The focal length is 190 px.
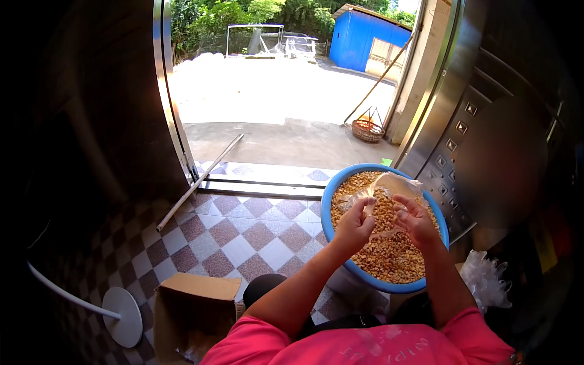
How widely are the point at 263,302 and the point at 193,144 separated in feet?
6.43

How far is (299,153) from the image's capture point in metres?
1.73

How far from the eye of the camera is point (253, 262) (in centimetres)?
84.4

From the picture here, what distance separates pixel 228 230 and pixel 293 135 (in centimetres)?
138.1

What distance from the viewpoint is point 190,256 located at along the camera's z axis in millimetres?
785

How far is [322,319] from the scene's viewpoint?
686 mm

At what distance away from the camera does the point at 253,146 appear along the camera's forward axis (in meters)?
1.77

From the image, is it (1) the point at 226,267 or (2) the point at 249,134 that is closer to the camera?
(1) the point at 226,267

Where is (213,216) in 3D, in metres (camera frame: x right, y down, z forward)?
(-0.510, 0.168, 0.980)

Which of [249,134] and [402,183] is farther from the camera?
[249,134]

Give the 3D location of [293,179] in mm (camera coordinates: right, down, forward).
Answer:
(-63, -58, 1319)

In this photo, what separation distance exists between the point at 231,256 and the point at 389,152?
1973mm

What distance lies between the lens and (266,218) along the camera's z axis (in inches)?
40.59

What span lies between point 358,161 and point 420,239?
1526mm

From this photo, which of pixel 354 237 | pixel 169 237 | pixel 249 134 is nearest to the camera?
pixel 354 237

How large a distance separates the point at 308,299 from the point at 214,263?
2.251 feet

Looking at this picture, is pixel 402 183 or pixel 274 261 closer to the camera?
pixel 402 183

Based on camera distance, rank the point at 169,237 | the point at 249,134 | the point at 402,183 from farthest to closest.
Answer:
the point at 249,134 > the point at 169,237 > the point at 402,183

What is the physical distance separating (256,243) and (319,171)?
0.82 meters

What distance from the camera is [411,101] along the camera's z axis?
167.9 cm

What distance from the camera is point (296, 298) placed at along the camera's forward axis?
0.29 meters

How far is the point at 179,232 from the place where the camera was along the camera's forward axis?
863 millimetres

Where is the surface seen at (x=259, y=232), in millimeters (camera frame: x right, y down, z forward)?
(-230, 237, 958)
